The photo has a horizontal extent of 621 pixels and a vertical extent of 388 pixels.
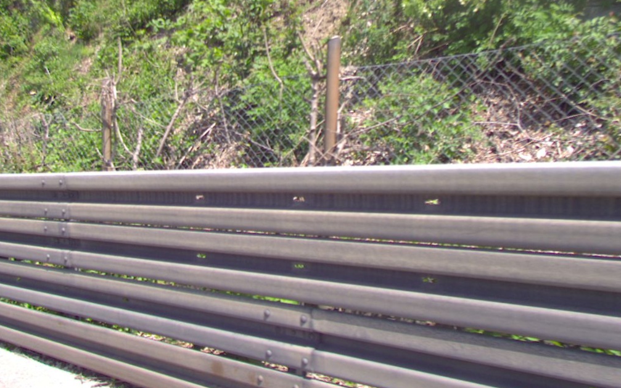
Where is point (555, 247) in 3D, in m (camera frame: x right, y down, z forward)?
(0.84, 0.18, 2.27)

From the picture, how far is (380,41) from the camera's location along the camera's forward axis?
5899mm

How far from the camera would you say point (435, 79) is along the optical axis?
6.55m

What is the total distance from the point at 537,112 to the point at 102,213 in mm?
3973

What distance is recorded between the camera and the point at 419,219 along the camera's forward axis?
2.54 metres

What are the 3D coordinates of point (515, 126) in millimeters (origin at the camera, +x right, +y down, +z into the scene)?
(1812, -595, 5764)

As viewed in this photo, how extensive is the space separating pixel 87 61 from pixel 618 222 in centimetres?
1245

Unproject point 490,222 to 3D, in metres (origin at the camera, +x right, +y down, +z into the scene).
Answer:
(0.66, 0.10, 2.40)

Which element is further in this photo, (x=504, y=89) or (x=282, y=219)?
(x=504, y=89)

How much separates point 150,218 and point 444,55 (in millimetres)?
4133

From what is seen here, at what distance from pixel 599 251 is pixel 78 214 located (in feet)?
9.63

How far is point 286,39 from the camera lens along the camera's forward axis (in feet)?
24.0

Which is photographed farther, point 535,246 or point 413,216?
point 413,216

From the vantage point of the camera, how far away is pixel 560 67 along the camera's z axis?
5.61 m

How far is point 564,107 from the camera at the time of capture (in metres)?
5.73

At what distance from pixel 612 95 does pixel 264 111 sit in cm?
335

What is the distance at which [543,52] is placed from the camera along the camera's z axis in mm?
6044

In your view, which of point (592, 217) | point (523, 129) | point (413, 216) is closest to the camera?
point (592, 217)

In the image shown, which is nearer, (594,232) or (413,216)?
(594,232)

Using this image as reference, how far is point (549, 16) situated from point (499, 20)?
1.44ft

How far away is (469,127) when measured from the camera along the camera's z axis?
550cm

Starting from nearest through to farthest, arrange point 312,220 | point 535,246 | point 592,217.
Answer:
point 592,217, point 535,246, point 312,220

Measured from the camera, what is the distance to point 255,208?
9.89 feet
